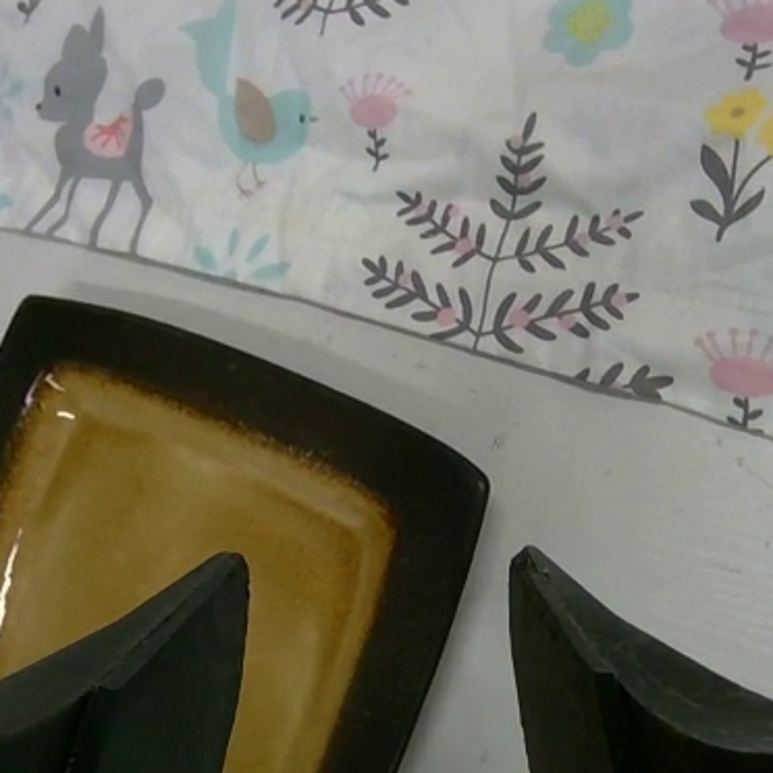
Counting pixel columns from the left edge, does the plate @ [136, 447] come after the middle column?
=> no
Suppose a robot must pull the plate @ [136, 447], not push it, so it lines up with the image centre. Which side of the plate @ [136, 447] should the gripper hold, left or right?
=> right
